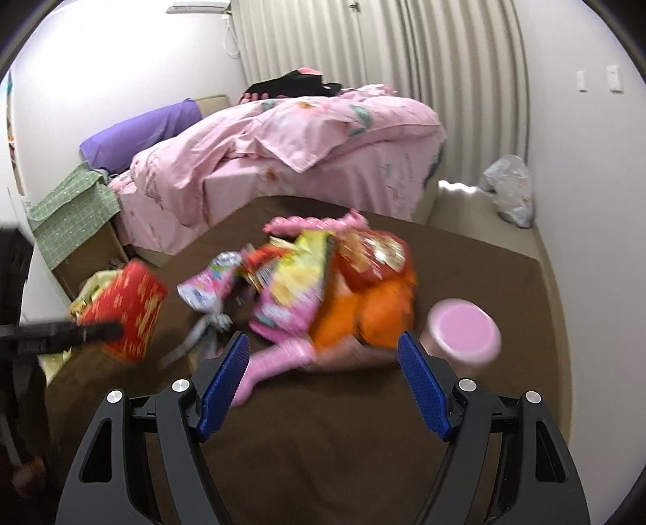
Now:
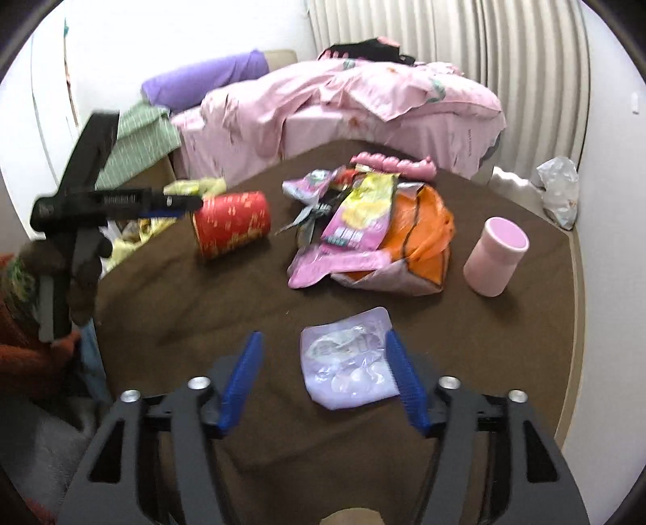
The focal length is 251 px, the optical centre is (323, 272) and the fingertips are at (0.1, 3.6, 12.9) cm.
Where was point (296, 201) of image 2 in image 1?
[193, 311]
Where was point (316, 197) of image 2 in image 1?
[217, 299]
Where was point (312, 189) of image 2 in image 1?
[214, 286]
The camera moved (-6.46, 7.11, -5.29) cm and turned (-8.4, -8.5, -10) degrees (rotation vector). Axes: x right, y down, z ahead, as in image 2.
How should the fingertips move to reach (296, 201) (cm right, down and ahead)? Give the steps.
In image 1: (193, 311)
Lens distortion: too large to triangulate
Estimated depth ≈ 34.0 cm
Right of the camera ≈ -3.8 cm
Down from the camera ≈ -9.9 cm
From the fingertips = (right, down, depth) - fingertips = (-3.8, -9.9, 34.0) - (0.1, 3.6, 12.9) = (-3.9, -13.5, 21.1) cm
Would the fingertips close on that exact spot? no
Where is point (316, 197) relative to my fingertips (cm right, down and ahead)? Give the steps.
In image 1: (217, 299)
Lens distortion: too large to triangulate
Estimated depth ≈ 29.6 cm
Right of the camera ≈ -0.8 cm
Down from the camera ≈ -9.2 cm
From the fingertips = (right, down, depth) - fingertips = (-0.8, -9.2, 29.6) - (0.1, 3.6, 12.9) = (-0.9, -12.8, 16.7) cm
Would the fingertips close on that exact spot? no
